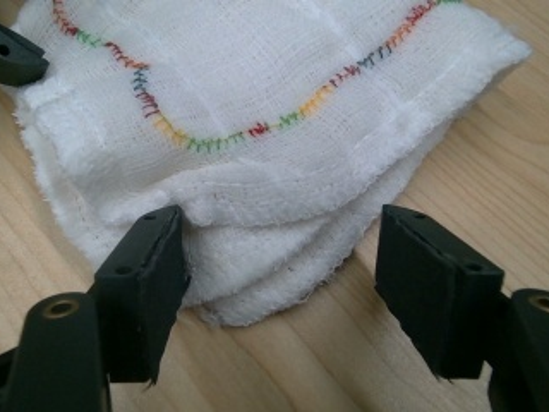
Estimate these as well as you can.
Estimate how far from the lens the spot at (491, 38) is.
10 centimetres
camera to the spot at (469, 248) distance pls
7 centimetres
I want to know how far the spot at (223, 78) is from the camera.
11 centimetres
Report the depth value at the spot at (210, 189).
9 centimetres
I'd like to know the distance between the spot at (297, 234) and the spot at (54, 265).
7 centimetres
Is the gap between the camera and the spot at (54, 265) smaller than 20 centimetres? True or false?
true
